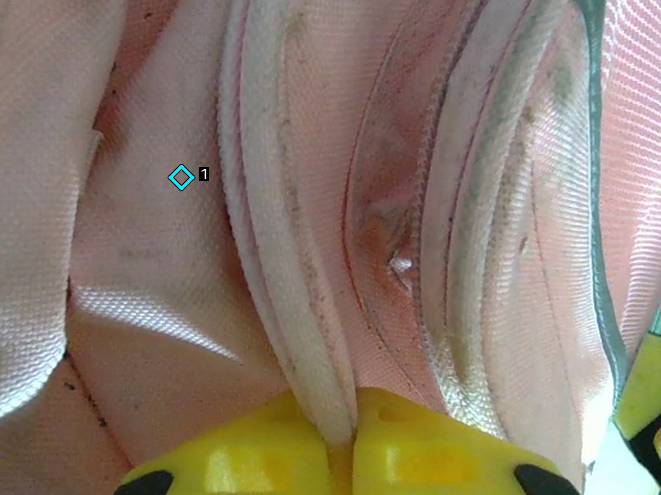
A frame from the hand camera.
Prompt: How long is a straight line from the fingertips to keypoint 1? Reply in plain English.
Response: About 0.05m straight-line.

